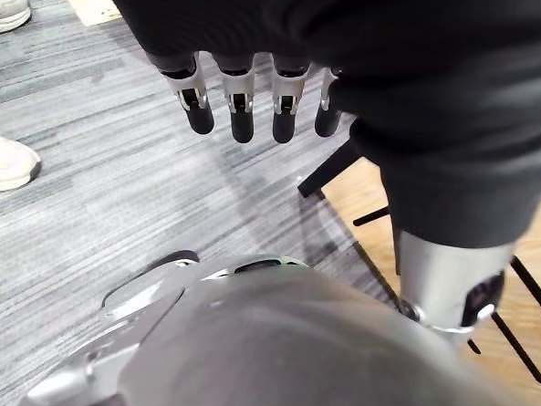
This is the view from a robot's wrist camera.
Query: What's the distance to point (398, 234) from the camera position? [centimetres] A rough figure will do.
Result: Approximately 8 centimetres.
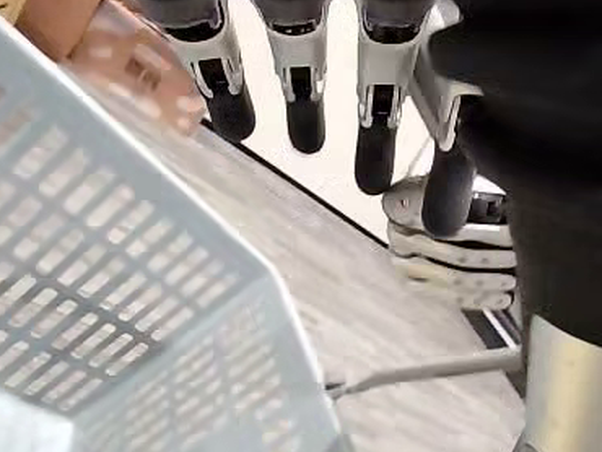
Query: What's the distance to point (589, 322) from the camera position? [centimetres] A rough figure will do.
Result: Approximately 9 centimetres.
